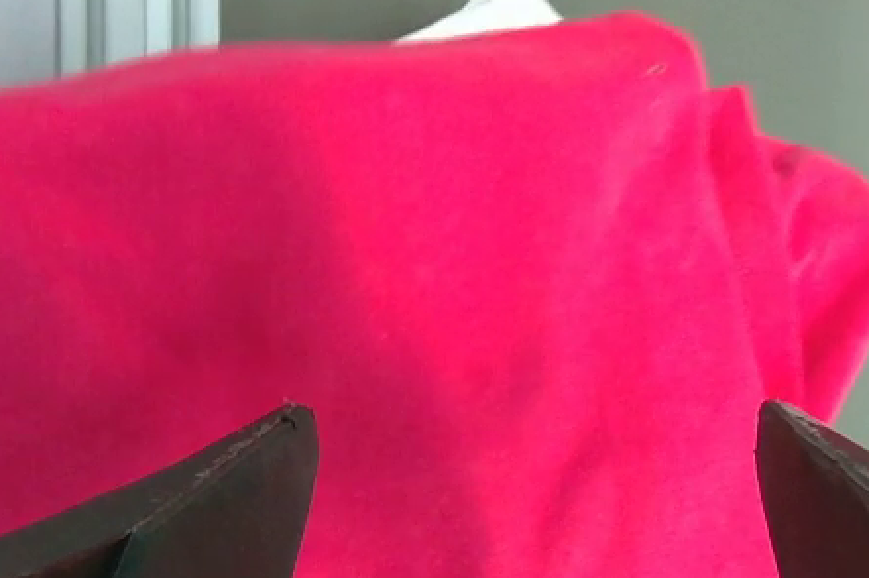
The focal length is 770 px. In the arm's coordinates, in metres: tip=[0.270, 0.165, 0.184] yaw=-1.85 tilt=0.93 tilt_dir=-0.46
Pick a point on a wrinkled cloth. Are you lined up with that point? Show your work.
Wrinkled cloth: pixel (527, 256)
Going straight down, the gripper lands at: (497, 409)
Offset right in the image ≈ 0.007 m
Offset up in the image ≈ 0.037 m
Image right, in the arm's axes = (cos(yaw), sin(yaw)) = (cos(-1.85), sin(-1.85)) = (-0.276, -0.961)
Image up, in the arm's axes = (-sin(yaw), cos(yaw)) = (0.961, -0.276)
Move = offset right × image right + offset up × image up = 0.007 × (-0.276, -0.961) + 0.037 × (0.961, -0.276) = (0.034, -0.017) m
Target = tip + move = (0.270, 0.165) + (0.034, -0.017) = (0.304, 0.148) m
Length of the move = √(0.034² + (-0.017)²) = 0.038 m
Lined up (within 0.02 m)? 0.038 ≥ 0.02, so no
